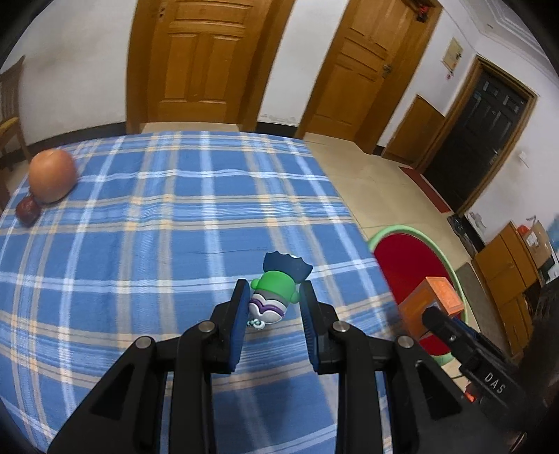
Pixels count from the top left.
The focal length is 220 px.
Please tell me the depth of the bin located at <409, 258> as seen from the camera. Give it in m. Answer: It's 0.368 metres away.
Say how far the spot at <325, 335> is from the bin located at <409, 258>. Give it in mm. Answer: approx 386 millimetres
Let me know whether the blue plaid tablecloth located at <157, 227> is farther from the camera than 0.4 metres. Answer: no
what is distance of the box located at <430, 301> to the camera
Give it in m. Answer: Around 0.141 metres.
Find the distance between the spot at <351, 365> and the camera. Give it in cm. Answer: The camera is 5.3 centimetres from the spot at <351, 365>.
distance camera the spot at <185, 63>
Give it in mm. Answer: Depth: 1087 millimetres.
